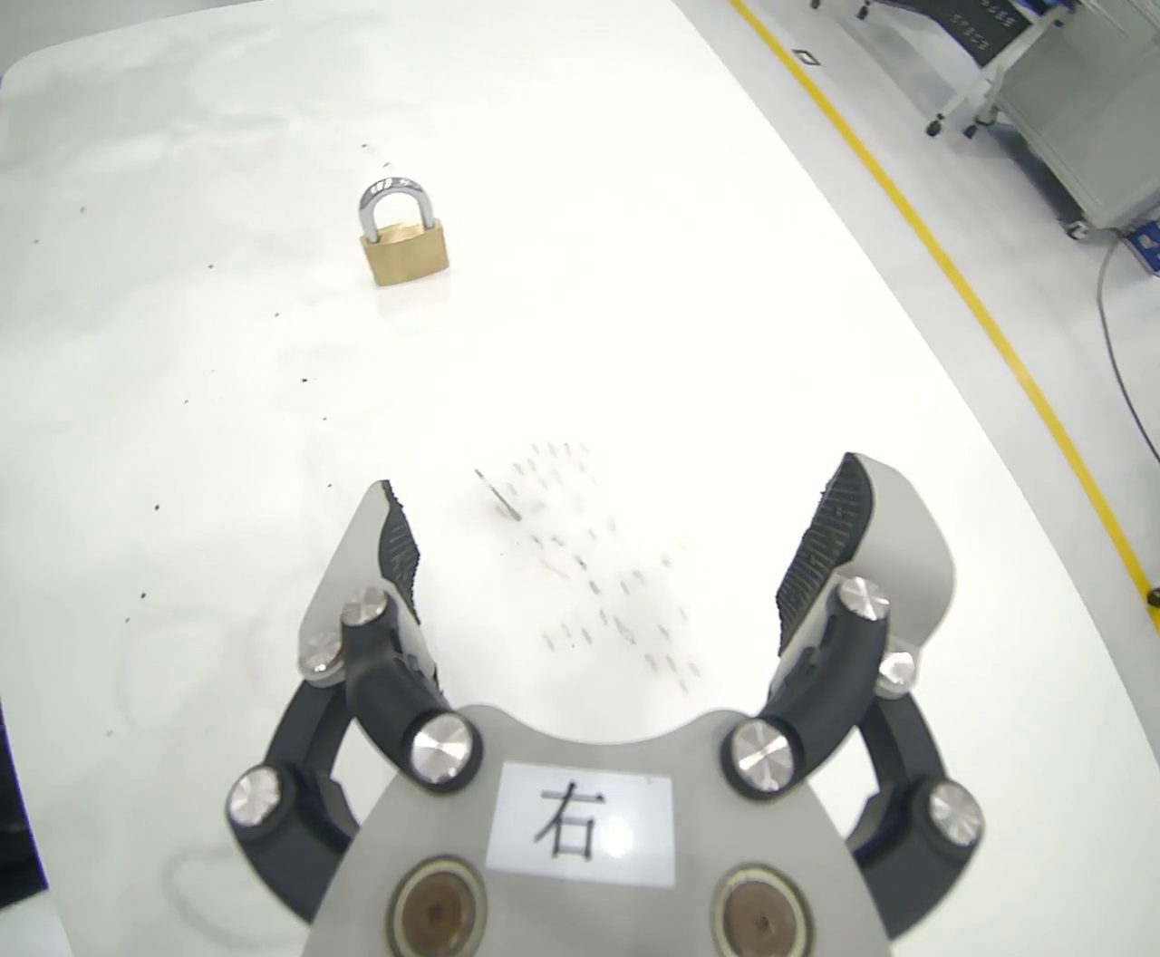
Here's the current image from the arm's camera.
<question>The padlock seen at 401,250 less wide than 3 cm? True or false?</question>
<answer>False</answer>
